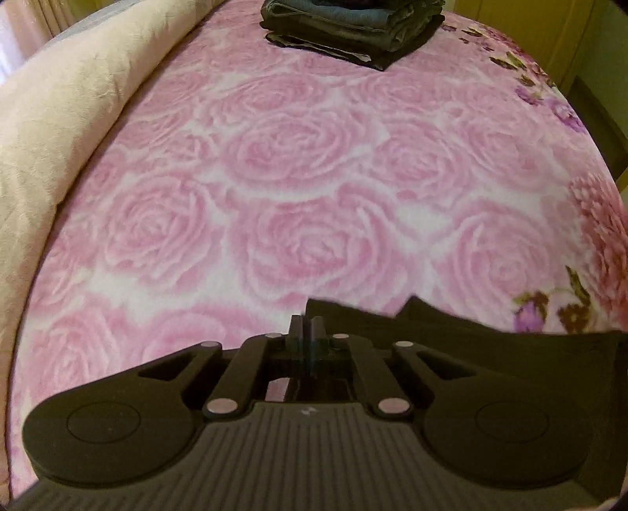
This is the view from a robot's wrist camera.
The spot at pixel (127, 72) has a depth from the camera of 0.281m.
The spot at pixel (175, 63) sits 0.367m from the camera.
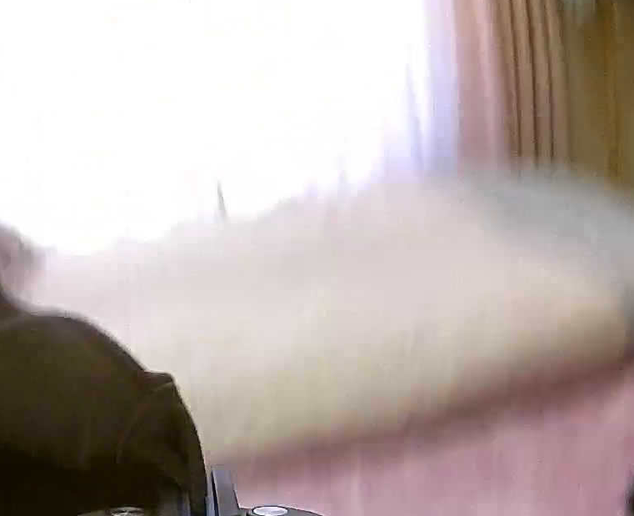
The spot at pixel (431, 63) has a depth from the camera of 1.761m.
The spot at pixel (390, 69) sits 1.736m from the camera.
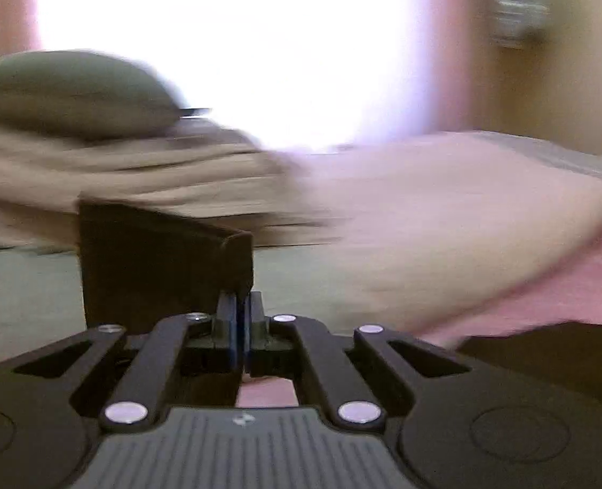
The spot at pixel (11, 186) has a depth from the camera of 0.439m.
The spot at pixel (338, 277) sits 0.571m from the camera.
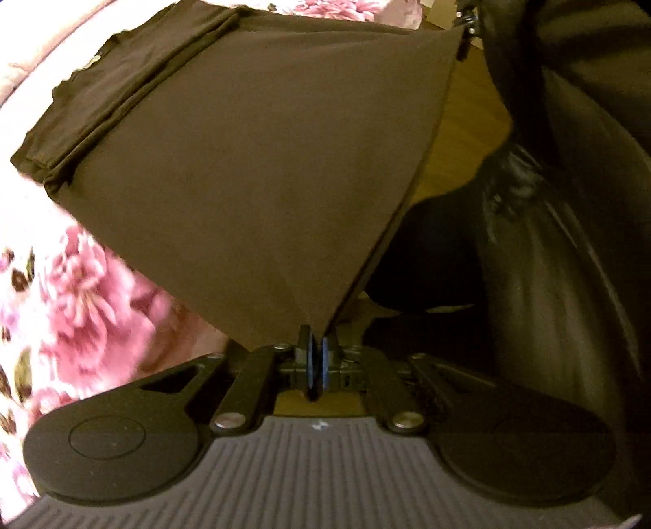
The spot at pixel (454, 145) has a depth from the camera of 1.094m.
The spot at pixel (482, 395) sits 0.063m from the camera.
